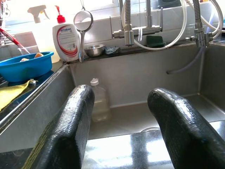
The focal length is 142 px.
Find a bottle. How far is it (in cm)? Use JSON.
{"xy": [99, 102], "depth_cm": 53.2}
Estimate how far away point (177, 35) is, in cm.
56.9
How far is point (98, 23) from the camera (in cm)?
55.0
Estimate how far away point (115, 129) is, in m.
0.495
